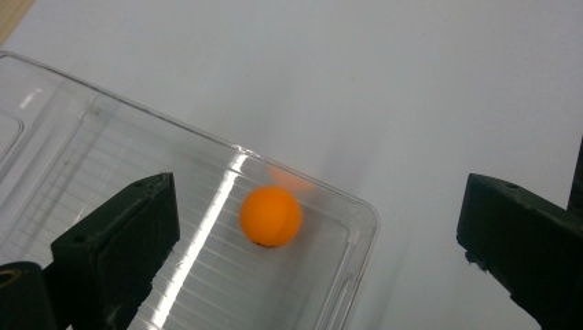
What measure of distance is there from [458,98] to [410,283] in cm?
14.7

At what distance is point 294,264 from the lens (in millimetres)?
215

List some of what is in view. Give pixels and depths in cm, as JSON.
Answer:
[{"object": "ball", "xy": [270, 215], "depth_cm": 18.3}]

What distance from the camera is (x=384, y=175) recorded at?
226 mm

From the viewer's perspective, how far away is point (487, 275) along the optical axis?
0.20m

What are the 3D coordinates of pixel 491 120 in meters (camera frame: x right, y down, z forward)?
(0.153, -0.035, 0.227)

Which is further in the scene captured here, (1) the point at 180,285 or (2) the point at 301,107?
(2) the point at 301,107

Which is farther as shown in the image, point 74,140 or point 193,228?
point 74,140

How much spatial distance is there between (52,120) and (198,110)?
0.14 metres

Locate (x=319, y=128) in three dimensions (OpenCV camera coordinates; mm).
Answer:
(22, -30, 240)

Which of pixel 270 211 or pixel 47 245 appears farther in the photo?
pixel 47 245

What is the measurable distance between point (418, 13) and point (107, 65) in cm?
28.6

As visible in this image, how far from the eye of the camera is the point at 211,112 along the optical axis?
254mm

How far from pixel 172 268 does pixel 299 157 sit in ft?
0.42

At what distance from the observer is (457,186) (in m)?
0.22

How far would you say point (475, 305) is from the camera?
19.7 cm

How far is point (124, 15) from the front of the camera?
0.957 ft

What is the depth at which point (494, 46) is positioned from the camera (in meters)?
0.24
